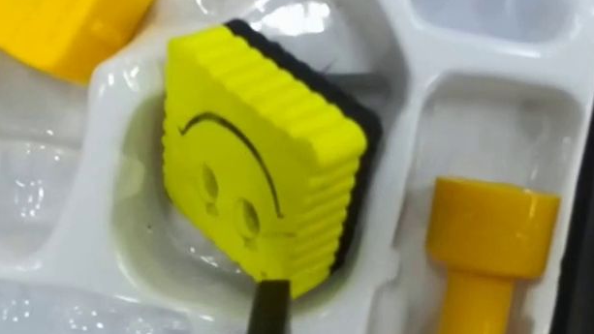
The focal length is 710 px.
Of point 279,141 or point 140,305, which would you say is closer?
point 279,141

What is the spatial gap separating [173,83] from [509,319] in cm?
9.8

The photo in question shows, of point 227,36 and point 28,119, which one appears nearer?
point 227,36

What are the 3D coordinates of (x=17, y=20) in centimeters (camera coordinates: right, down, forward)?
(-6.4, -3.4, 17.2)

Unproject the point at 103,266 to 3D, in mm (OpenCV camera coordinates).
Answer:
(-47, 25, 175)

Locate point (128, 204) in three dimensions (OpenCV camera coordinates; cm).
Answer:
(-4.1, 1.0, 17.7)

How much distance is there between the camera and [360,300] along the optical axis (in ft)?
0.556

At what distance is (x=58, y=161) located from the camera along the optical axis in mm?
189

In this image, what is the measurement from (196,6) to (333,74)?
3.8 cm

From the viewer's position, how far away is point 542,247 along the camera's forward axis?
162mm

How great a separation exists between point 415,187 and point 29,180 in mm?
98

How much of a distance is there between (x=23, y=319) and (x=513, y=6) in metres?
0.147

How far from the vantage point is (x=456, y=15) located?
185mm

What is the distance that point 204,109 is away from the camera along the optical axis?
0.160m

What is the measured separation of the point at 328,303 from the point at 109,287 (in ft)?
0.174

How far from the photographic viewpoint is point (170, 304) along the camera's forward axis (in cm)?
17.3

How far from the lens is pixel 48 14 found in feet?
0.562

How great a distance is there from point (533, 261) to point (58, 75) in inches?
4.70

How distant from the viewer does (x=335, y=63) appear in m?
0.179

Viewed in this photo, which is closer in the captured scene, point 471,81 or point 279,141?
point 279,141

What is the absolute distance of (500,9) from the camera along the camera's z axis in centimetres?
18.3
